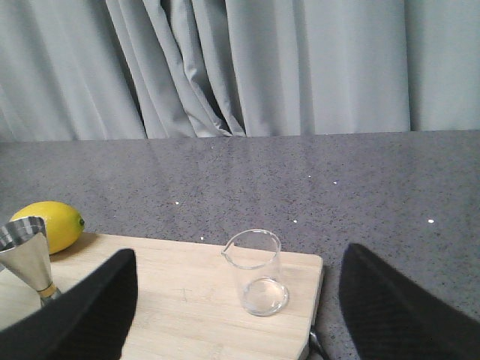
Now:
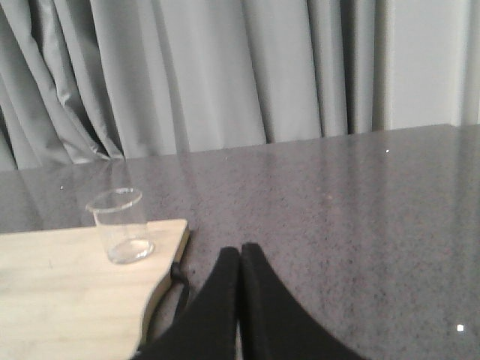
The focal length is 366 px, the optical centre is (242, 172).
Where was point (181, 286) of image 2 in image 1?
[320, 358]
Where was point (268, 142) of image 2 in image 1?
[412, 130]
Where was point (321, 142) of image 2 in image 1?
out of view
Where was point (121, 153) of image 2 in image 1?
[243, 131]
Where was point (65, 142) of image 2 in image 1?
[190, 116]
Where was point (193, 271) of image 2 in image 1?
[331, 335]
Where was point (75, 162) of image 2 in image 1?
[199, 135]
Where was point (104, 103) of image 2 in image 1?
[229, 78]
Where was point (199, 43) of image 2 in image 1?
[342, 11]
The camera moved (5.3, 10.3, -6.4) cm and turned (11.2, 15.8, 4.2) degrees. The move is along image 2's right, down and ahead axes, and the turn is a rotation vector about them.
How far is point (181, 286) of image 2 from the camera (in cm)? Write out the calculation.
In image 1: (320, 358)
Lens distortion: small
With the camera's turn undone = (320, 358) rotated by (-11.2, -15.8, -4.2) degrees = (239, 449)
Parallax in y = 449 − 286 = 163 px
Pixels from centre = 449 − 172 = 277 px
Depth = (focal length × move down − pixels from centre × move ahead) / parallax = (366 × 10.3 − 277 × (-6.4)) / 163 = (3769.8 − (-1772.8)) / 163 = 5542.6 / 163 = 34.0 cm
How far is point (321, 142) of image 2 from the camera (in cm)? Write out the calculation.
In image 1: out of view, so can't triangulate
Depth ≈ 70.4 cm
